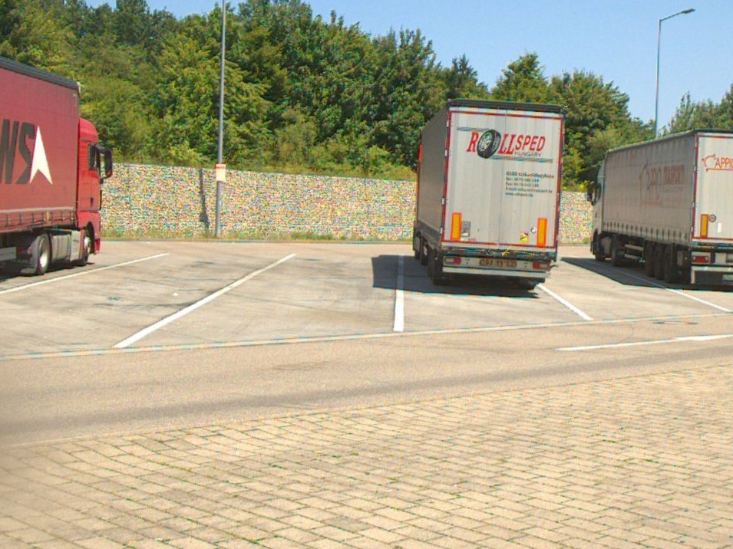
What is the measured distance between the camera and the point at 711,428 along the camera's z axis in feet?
29.8

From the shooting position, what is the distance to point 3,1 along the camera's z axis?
1788 inches

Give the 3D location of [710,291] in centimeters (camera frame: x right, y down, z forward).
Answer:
(874, 42, 3120)

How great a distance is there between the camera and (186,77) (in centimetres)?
5147

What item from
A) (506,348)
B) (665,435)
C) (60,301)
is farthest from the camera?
(60,301)

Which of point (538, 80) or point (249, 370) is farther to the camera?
point (538, 80)

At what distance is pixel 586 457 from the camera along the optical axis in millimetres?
7757

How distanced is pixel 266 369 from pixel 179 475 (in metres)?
6.21

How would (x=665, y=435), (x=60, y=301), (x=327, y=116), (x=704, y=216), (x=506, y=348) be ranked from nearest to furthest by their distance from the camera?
(x=665, y=435) → (x=506, y=348) → (x=60, y=301) → (x=704, y=216) → (x=327, y=116)

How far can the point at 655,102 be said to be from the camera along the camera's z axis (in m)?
68.1

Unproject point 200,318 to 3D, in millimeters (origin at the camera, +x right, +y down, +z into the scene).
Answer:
(-2559, 645, 19363)

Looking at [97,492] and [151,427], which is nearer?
[97,492]

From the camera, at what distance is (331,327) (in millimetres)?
19113

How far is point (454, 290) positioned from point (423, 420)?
18443 mm

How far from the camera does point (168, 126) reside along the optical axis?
50.1 metres

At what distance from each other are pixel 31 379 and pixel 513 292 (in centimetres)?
1684

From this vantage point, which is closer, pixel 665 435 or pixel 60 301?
pixel 665 435

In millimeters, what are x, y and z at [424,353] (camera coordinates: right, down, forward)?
(723, 929, 15344)

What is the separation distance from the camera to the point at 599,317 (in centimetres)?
2297

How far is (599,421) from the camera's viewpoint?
9.17 m

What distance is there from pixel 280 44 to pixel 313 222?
31.7 feet

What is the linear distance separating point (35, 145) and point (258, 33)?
32.2m

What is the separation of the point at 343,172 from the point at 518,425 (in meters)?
48.0
